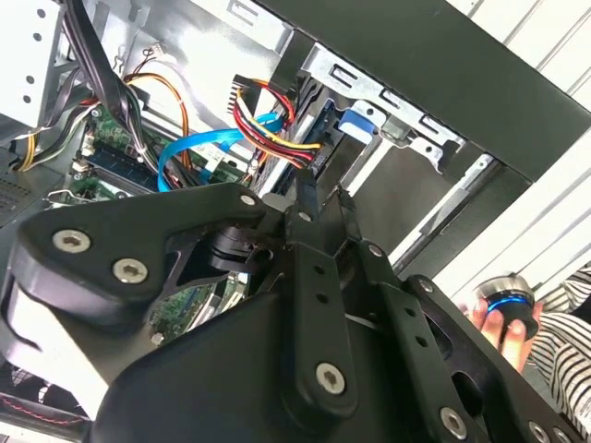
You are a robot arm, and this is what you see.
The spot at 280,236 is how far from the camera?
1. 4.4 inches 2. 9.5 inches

1

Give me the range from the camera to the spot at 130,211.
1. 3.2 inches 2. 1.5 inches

1

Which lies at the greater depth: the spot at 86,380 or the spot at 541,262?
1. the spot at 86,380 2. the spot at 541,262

2

